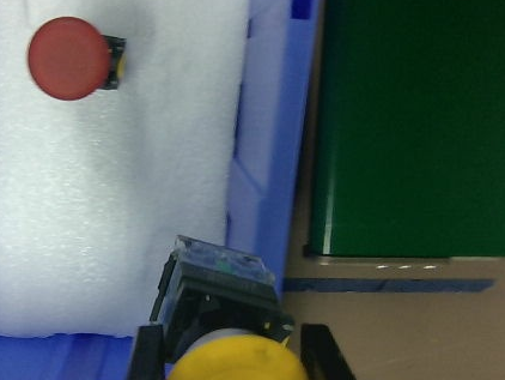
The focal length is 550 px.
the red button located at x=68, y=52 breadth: 4.0 cm
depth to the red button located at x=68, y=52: 27.8 cm
